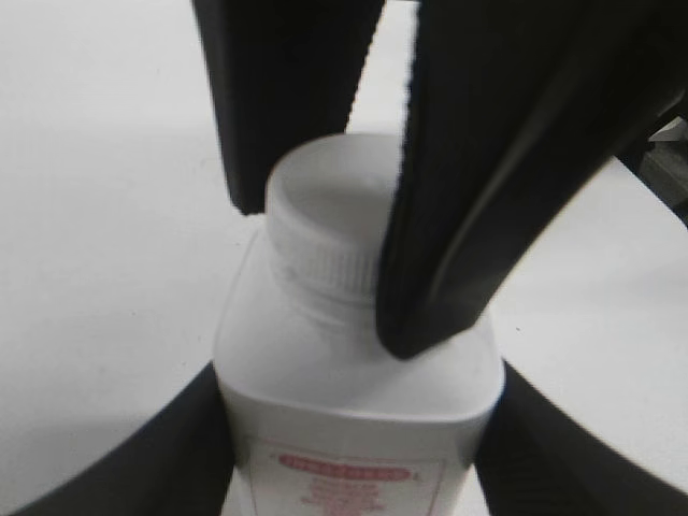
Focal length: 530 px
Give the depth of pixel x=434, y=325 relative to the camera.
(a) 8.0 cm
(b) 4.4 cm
(a) 8.0 cm
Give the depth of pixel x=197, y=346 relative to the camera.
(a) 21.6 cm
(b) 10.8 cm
(a) 21.6 cm
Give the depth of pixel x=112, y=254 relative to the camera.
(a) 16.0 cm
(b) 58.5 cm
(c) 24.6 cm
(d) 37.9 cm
(c) 24.6 cm
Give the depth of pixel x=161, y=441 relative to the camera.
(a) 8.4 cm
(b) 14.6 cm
(a) 8.4 cm
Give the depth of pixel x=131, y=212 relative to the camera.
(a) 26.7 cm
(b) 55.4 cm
(a) 26.7 cm
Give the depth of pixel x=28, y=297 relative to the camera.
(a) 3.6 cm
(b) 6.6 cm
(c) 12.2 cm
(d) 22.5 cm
(d) 22.5 cm
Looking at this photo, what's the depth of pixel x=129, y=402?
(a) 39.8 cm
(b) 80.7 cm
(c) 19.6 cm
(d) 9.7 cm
(c) 19.6 cm
